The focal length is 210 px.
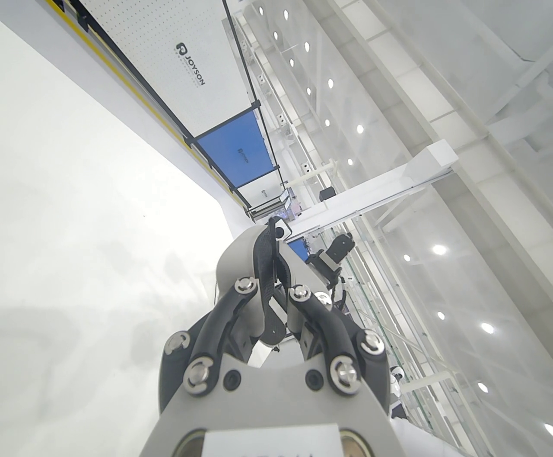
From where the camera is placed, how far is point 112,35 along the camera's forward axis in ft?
4.420

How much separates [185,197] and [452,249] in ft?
12.788

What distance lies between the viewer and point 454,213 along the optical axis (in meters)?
2.871

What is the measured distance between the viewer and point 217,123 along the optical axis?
2.163 m

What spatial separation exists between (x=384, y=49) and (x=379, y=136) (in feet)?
3.890

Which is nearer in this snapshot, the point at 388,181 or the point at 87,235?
the point at 87,235

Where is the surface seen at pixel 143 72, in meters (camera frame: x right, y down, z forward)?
(-1.085, -1.410, 1.597)

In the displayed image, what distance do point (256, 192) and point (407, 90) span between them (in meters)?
2.594

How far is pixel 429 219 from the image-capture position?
126.60 inches

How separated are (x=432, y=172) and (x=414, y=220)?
120.0 cm

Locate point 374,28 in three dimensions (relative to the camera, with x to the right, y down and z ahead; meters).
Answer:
(1.562, -3.294, 2.911)

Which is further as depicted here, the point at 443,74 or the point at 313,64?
the point at 313,64

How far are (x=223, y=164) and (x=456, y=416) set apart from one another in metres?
6.354

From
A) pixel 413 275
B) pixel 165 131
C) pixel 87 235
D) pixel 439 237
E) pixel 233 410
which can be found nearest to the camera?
pixel 233 410

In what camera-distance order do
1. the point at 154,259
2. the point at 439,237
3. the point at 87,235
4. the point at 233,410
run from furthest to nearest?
the point at 439,237, the point at 154,259, the point at 87,235, the point at 233,410

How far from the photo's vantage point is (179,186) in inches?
20.33

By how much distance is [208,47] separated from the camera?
5.213ft

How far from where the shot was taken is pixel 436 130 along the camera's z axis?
2.523 meters

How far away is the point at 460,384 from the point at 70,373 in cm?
570.2

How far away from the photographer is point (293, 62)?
187.24 inches

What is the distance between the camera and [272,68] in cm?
489.5

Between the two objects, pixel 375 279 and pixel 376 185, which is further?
pixel 375 279

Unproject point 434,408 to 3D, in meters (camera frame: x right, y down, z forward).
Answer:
(3.335, 3.443, 3.876)
